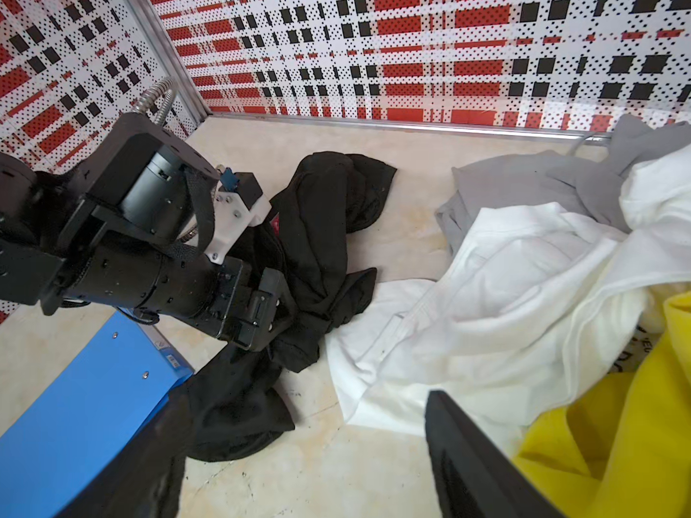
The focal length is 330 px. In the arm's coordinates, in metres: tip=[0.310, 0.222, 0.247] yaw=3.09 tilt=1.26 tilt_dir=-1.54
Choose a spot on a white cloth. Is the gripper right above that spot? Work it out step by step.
White cloth: pixel (518, 328)
Going straight down, the gripper lands at: (388, 515)
Error right in the picture: about 0.105 m
Error up in the picture: about 0.070 m
Picture right, in the arm's axes = (cos(yaw), sin(yaw)) = (cos(3.09), sin(3.09)) = (-0.999, 0.052)
Picture up, in the arm's axes = (-sin(yaw), cos(yaw)) = (-0.052, -0.999)
Move = error right * picture right + error up * picture up = 0.105 * (-0.999, 0.052) + 0.070 * (-0.052, -0.999) = (-0.109, -0.064) m
Goal = tip + move = (0.310, 0.222) + (-0.109, -0.064) = (0.201, 0.158) m
Length of the move = sqrt((-0.109)^2 + (-0.064)^2) = 0.126 m
Lined up (within 0.02 m)? 0.126 >= 0.02, so no
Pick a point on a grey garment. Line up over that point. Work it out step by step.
Grey garment: pixel (508, 180)
Going straight down, the gripper lands at: (388, 515)
Error right in the picture: about 0.203 m
Error up in the picture: about 0.293 m
Picture right, in the arm's axes = (cos(yaw), sin(yaw)) = (cos(3.09), sin(3.09)) = (-0.999, 0.052)
Picture up, in the arm's axes = (-sin(yaw), cos(yaw)) = (-0.052, -0.999)
Move = error right * picture right + error up * picture up = 0.203 * (-0.999, 0.052) + 0.293 * (-0.052, -0.999) = (-0.218, -0.282) m
Goal = tip + move = (0.310, 0.222) + (-0.218, -0.282) = (0.092, -0.060) m
Length of the move = sqrt((-0.218)^2 + (-0.282)^2) = 0.356 m
Lined up before the move (within 0.02 m)? 0.356 >= 0.02, so no
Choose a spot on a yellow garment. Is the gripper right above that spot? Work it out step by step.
Yellow garment: pixel (658, 452)
Going straight down, the gripper lands at: (388, 515)
Error right in the picture: about 0.152 m
Error up in the picture: about 0.010 m
Picture right, in the arm's axes = (cos(yaw), sin(yaw)) = (cos(3.09), sin(3.09)) = (-0.999, 0.052)
Picture up, in the arm's axes = (-sin(yaw), cos(yaw)) = (-0.052, -0.999)
Move = error right * picture right + error up * picture up = 0.152 * (-0.999, 0.052) + 0.010 * (-0.052, -0.999) = (-0.152, -0.002) m
Goal = tip + move = (0.310, 0.222) + (-0.152, -0.002) = (0.158, 0.220) m
Length of the move = sqrt((-0.152)^2 + (-0.002)^2) = 0.152 m
Lined up (within 0.02 m)? 0.152 >= 0.02, so no
